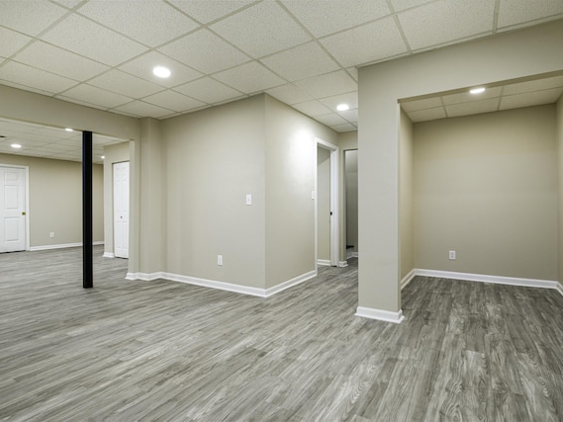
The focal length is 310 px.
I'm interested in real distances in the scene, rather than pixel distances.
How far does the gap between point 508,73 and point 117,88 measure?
12.7 feet

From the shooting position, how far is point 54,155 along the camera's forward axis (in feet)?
25.4

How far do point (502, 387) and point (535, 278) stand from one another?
3.01 metres

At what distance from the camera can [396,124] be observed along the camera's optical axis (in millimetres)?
2850

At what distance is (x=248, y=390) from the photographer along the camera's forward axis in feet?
5.98

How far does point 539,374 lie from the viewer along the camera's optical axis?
194cm

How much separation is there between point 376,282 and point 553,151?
10.3 feet

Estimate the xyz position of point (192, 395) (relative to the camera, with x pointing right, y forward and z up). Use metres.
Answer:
(-0.51, 1.79, -1.07)

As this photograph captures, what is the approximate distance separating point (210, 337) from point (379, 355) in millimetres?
1356

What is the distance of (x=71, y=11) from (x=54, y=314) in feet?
9.15

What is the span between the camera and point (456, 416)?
156 centimetres

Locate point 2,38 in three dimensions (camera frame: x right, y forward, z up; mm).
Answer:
(-2240, 2512, 1392)

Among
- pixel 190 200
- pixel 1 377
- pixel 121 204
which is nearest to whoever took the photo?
pixel 1 377

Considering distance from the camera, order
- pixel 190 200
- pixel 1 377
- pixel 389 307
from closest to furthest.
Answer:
1. pixel 1 377
2. pixel 389 307
3. pixel 190 200

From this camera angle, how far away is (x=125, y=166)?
264 inches

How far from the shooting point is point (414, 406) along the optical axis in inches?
65.1

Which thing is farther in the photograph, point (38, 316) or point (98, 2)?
point (38, 316)

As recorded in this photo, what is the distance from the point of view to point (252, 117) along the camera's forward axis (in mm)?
3839

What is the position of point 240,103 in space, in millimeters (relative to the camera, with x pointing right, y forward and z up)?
(-517, 3947, 1382)

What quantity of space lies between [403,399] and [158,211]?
4.17 m

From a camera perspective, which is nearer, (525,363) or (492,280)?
(525,363)

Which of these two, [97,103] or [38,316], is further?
[97,103]

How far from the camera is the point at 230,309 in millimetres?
3288
